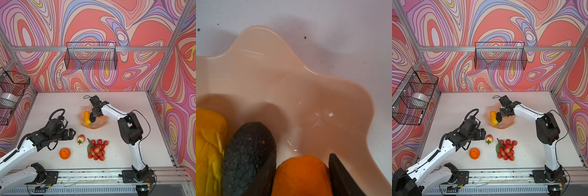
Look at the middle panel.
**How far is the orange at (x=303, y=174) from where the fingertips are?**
approximately 2.0 cm

